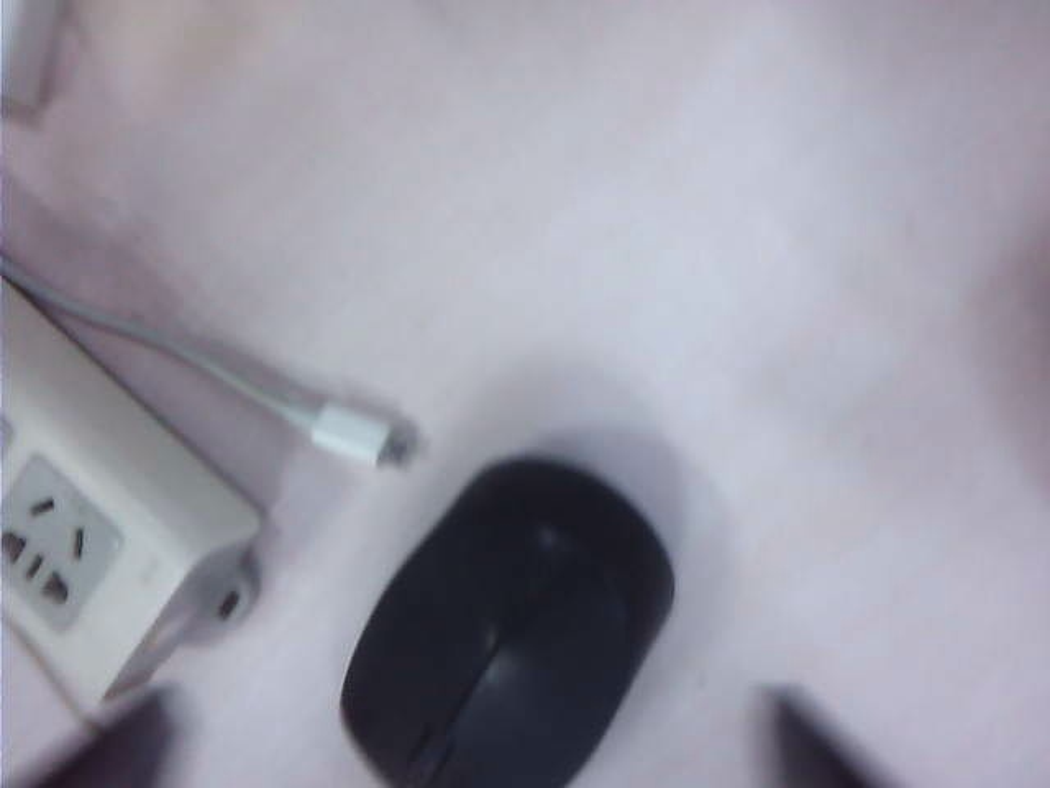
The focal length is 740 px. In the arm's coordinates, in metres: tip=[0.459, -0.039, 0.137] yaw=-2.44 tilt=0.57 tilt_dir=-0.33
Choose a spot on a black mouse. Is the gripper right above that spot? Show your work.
Black mouse: pixel (511, 632)
Spot straight below the gripper: (599, 565)
Error right in the picture ≈ -0.018 m
Error up in the picture ≈ -0.015 m
Picture right, in the arm's axes = (cos(yaw), sin(yaw)) = (cos(-2.44), sin(-2.44)) = (-0.764, -0.645)
Picture up, in the arm's axes = (-sin(yaw), cos(yaw)) = (0.645, -0.764)
Move = error right · picture right + error up · picture up = -0.018 · (-0.764, -0.645) + (-0.015) · (0.645, -0.764) = (0.004, 0.023) m
Target = tip + move = (0.459, -0.039) + (0.004, 0.023) = (0.463, -0.016) m
Distance to move = √(0.004² + 0.023²) = 0.023 m
Lined up (within 0.02 m)? 0.023 ≥ 0.02, so no
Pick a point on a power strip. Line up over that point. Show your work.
Power strip: pixel (81, 560)
Spot straight below the gripper: (599, 565)
Error right in the picture ≈ -0.132 m
Error up in the picture ≈ -0.009 m
Picture right, in the arm's axes = (cos(yaw), sin(yaw)) = (cos(-2.44), sin(-2.44)) = (-0.764, -0.645)
Picture up, in the arm's axes = (-sin(yaw), cos(yaw)) = (0.645, -0.764)
Move = error right · picture right + error up · picture up = -0.132 · (-0.764, -0.645) + (-0.009) · (0.645, -0.764) = (0.095, 0.092) m
Target = tip + move = (0.459, -0.039) + (0.095, 0.092) = (0.554, 0.053) m
Distance to move = √(0.095² + 0.092²) = 0.132 m
Lined up before the move (within 0.02 m)? 0.132 ≥ 0.02, so no
